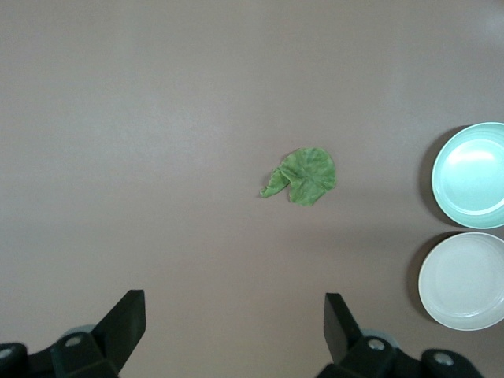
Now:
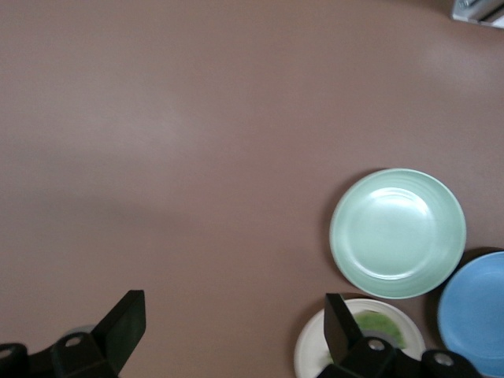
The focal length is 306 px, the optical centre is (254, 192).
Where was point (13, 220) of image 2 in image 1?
[167, 224]
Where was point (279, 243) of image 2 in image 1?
[388, 202]
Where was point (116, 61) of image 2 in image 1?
[232, 79]
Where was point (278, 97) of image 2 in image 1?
[369, 84]
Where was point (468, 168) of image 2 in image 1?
out of view
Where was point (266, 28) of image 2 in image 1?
[351, 30]
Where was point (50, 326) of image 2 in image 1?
[210, 304]
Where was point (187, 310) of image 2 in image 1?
[321, 270]
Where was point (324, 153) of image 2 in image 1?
[413, 123]
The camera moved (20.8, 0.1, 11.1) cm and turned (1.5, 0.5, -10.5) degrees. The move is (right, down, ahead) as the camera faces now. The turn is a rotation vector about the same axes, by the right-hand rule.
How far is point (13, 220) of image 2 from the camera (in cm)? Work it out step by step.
In image 1: (167, 224)
Lens distortion: small
With the camera's turn undone = (167, 224) rotated by (-1.5, -0.5, 10.5) degrees = (159, 215)
Shift in x = 159 - 13 = 146 px
Pixels from centre = 159 - 254 = -95 px
Depth = (focal length × move right - pixels from centre × move ahead) / shift = (306 × 20.8 - (-95) × 11.1) / 146 = (6364.8 - (-1054.5)) / 146 = 7419.3 / 146 = 50.8 cm
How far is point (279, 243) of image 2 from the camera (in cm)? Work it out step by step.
In image 1: (388, 202)
Lens distortion: small
With the camera's turn undone = (388, 202) rotated by (-1.5, -0.5, 10.5) degrees = (380, 234)
Shift in x = 380 - 279 = 101 px
Pixels from centre = 380 - 254 = 126 px
Depth = (focal length × move right - pixels from centre × move ahead) / shift = (306 × 20.8 - 126 × 11.1) / 101 = (6364.8 - 1398.6) / 101 = 4966.2 / 101 = 49.2 cm
